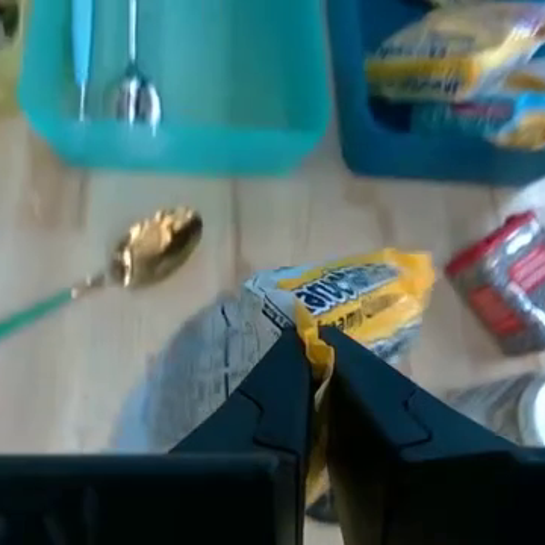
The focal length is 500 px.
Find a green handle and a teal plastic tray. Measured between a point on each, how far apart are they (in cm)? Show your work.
Green handle: at (35, 309), depth ≈ 30.1 cm
Teal plastic tray: at (171, 129), depth ≈ 29.3 cm
Gap in the image plane ≈ 13.7 cm
Depth gap = 30.1 - 29.3 = 0.8 cm
Straight-line distance = sqrt(gap in the image plane^2 + depth gap^2) = sqrt(13.7^2 + 0.8^2) = 13.7 cm
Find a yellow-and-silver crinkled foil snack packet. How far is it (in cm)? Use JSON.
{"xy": [345, 303], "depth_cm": 12.7}
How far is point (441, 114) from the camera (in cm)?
35.5
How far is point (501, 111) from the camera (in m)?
0.314
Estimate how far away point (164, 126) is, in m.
0.292
